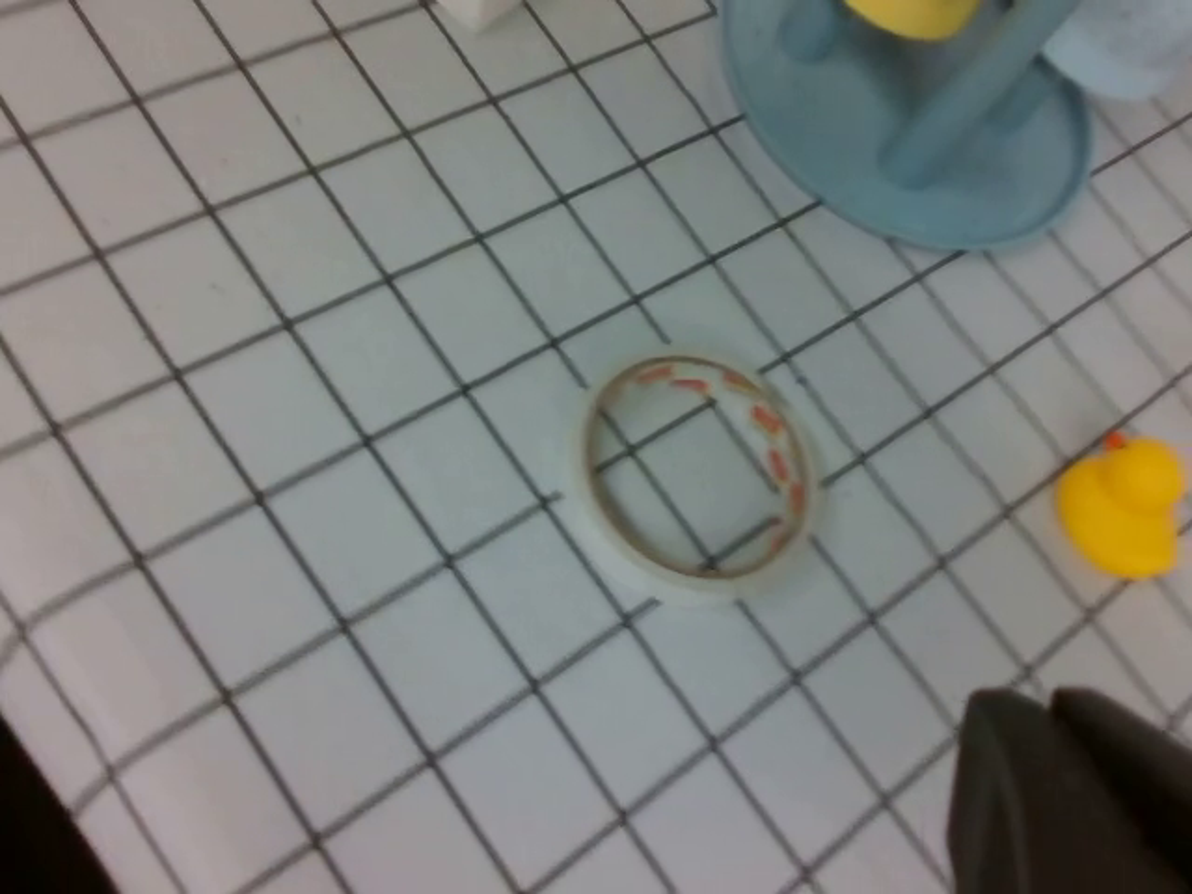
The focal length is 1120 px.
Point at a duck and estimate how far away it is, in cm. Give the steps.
Pixel: (1120, 494)
Endpoints: (1110, 574), (1127, 435)
Size in pixels = √((1127 - 1110)² + (574 - 435)²) = 140 px
Physical size ≈ 5.1 cm
Distance = focal length · physical size / size in pixels = 1120 · 5.1 / 140 = 40.8 cm
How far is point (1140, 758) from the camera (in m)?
0.10
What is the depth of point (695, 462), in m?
0.39
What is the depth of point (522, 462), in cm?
37.2
